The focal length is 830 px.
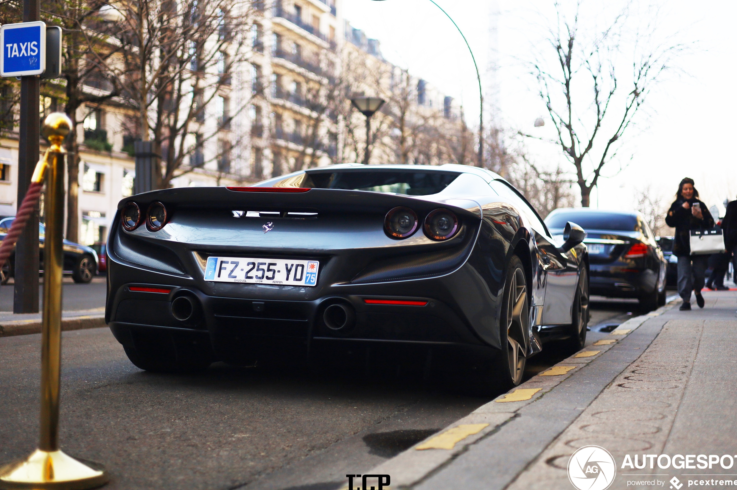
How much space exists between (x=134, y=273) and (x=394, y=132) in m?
40.9

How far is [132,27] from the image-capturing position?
18.2m

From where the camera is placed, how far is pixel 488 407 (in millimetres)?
3557

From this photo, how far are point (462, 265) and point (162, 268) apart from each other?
1505 millimetres

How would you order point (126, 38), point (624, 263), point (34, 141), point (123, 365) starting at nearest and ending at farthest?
point (123, 365)
point (34, 141)
point (624, 263)
point (126, 38)

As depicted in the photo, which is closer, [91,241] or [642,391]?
[642,391]

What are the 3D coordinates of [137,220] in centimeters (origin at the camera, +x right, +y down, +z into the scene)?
(-121, -13, 435)

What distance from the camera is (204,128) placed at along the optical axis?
49.7 meters

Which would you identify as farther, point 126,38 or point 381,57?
point 381,57

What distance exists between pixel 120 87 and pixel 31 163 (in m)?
13.1

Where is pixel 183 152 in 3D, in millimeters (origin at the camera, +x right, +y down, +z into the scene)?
(-6839, -3406, 30573)

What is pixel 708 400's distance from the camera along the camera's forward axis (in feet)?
12.2

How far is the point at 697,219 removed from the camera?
11.2 m

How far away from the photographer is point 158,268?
4172 mm

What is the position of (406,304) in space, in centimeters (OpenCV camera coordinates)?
(18, 28, 384)

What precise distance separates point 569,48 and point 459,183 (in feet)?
68.8

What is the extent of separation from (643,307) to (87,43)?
13.9 m

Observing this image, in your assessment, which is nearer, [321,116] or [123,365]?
[123,365]

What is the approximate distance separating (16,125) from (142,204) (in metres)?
16.1

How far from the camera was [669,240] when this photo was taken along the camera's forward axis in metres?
19.0

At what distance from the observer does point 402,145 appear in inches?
1428

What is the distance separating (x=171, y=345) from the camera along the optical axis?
4.52 m

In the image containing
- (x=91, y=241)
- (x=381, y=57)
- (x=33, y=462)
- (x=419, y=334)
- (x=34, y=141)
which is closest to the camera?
(x=33, y=462)
